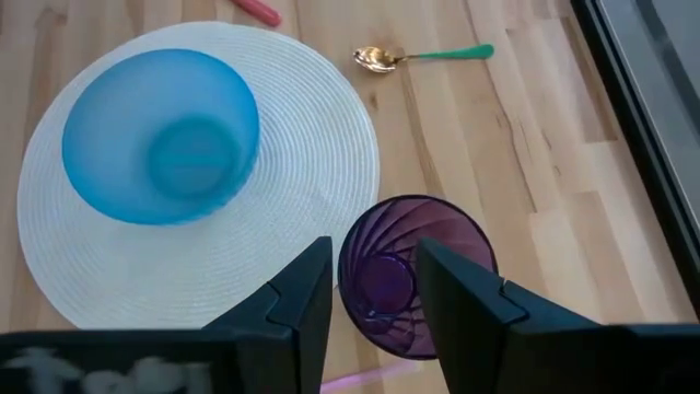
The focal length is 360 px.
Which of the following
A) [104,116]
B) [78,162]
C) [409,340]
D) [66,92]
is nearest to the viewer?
[409,340]

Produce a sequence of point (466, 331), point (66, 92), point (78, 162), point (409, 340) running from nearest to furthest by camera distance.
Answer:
point (466, 331), point (409, 340), point (78, 162), point (66, 92)

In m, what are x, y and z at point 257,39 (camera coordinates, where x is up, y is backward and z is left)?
(0.183, -0.422, 0.107)

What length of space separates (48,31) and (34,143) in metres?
0.15

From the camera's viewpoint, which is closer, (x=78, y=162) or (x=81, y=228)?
(x=78, y=162)

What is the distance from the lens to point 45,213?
13.96 inches

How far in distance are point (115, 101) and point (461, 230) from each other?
33.7cm

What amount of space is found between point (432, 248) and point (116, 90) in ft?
1.19

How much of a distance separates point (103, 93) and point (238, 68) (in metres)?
0.14

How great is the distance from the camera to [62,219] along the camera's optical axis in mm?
354

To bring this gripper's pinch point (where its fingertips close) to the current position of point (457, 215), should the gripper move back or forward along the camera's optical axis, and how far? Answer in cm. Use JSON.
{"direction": "forward", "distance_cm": 10.0}

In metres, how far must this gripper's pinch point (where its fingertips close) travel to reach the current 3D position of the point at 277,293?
0.05

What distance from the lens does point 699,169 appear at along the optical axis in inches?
14.78

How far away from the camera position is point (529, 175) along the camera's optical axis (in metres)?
0.38

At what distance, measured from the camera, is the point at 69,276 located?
338 mm

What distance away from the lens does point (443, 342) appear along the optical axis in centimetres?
8.4

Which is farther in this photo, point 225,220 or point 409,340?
point 225,220

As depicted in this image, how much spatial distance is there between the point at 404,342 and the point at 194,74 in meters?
0.32

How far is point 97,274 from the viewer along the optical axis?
340 mm

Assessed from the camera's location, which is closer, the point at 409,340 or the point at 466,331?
the point at 466,331

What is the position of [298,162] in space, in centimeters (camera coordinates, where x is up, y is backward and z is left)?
(3.4, -37.9, 5.3)

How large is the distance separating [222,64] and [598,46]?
0.43m

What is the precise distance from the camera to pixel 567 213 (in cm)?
37.2

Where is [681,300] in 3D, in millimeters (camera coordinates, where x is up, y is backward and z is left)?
(-104, -348, -330)

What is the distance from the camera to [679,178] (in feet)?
1.21

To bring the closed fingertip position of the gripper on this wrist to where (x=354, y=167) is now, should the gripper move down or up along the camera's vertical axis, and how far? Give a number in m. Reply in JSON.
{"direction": "up", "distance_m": 0.047}

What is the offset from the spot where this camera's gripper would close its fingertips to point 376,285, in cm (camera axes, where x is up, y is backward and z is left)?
(-3.3, -9.4, -0.6)
